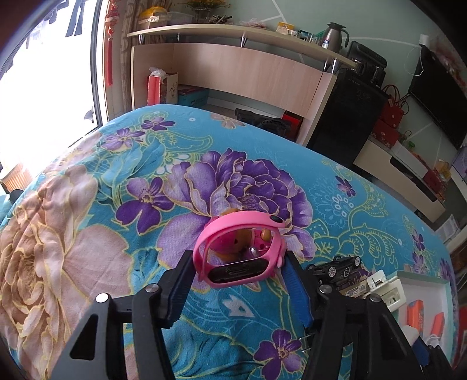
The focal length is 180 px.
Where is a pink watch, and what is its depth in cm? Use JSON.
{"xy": [258, 268], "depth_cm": 11.5}
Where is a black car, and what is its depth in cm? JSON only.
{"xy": [336, 271], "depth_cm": 14.3}
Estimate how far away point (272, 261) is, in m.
0.112
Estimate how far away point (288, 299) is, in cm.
14.8
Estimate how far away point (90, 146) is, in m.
0.212
